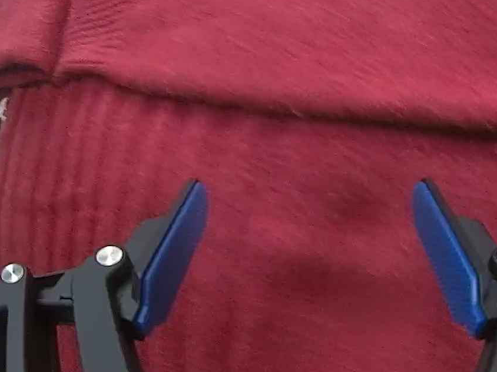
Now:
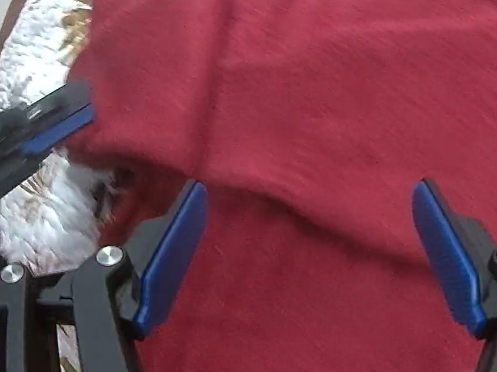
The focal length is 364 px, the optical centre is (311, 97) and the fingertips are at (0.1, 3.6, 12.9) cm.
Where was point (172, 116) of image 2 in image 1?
[38, 34]
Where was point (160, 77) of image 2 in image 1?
[28, 4]
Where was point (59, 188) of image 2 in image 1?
out of view
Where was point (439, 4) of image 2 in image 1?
out of view
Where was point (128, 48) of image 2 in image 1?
out of view
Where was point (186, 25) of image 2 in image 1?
out of view
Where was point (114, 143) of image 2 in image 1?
out of view
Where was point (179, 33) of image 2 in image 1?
out of view
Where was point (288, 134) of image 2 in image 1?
[110, 23]
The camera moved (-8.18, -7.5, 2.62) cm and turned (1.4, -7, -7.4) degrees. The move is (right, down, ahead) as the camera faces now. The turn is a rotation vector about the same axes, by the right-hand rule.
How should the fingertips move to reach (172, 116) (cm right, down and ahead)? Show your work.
Same point in image 1: (38, 34)
Lens distortion: too large to triangulate
Depth by eye ≈ 20.6 cm
Right of the camera ≈ -8.3 cm
Down from the camera ≈ 1.1 cm
Offset = (right, down, depth) - fingertips = (-8.3, 1.1, 20.6) - (0.1, 3.6, 12.9) = (-8.4, -2.5, 7.7) cm
Between the fingers? no
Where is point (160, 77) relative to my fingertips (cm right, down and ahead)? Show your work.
Same point in image 1: (28, 4)
Lens distortion: too large to triangulate
Depth by eye ≈ 21.6 cm
Right of the camera ≈ -9.5 cm
Down from the camera ≈ -1.3 cm
Offset = (right, down, depth) - fingertips = (-9.5, -1.3, 21.6) - (0.1, 3.6, 12.9) = (-9.6, -4.9, 8.7) cm
Between the fingers? no
